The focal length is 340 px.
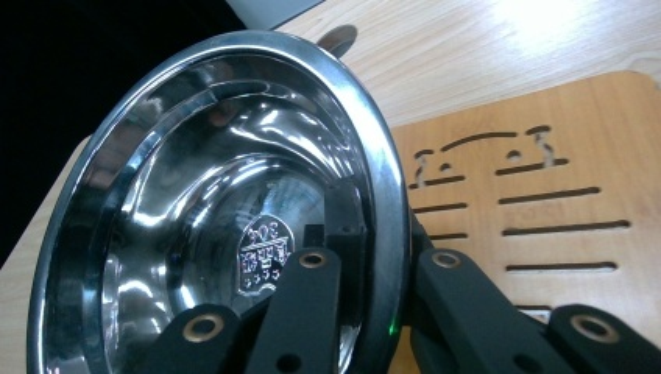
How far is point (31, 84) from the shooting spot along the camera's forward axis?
0.972m

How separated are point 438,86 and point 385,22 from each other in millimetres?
98

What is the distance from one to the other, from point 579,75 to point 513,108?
3.2 cm

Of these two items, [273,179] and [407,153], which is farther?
[407,153]

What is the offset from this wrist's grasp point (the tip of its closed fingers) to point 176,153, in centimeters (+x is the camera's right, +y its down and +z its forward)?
(-7.3, -2.0, 2.9)

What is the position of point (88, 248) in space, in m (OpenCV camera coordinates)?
(-0.092, 0.024, 0.128)

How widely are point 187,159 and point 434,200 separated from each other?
11.5 cm

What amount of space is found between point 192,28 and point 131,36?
23.8 cm

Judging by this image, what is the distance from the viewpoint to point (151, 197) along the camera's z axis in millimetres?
142

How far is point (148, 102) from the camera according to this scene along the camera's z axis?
0.123 meters

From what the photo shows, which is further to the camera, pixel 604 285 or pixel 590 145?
pixel 590 145

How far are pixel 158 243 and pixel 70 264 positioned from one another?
0.098 feet

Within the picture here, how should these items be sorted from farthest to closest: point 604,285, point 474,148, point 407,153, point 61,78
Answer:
point 61,78
point 407,153
point 474,148
point 604,285

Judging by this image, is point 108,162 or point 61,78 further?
point 61,78

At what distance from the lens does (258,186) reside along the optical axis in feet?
0.454

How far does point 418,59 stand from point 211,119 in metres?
0.155

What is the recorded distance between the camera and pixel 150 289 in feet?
0.456

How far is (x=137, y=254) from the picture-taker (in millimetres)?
139

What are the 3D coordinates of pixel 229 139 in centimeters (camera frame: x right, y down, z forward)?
(-4.1, -1.9, 13.8)

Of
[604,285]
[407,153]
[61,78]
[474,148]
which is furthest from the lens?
[61,78]

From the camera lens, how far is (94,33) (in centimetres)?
108.9

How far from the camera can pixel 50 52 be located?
1006mm

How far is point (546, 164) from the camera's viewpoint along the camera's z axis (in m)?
0.147

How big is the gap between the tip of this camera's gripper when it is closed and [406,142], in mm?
95

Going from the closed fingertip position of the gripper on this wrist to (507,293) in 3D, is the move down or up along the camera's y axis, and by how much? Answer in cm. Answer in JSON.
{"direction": "down", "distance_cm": 3.5}

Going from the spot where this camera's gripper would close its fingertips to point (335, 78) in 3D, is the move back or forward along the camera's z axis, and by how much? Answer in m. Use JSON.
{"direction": "back", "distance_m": 0.027}

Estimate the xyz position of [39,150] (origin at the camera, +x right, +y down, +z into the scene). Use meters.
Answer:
(-0.831, -0.104, 0.963)
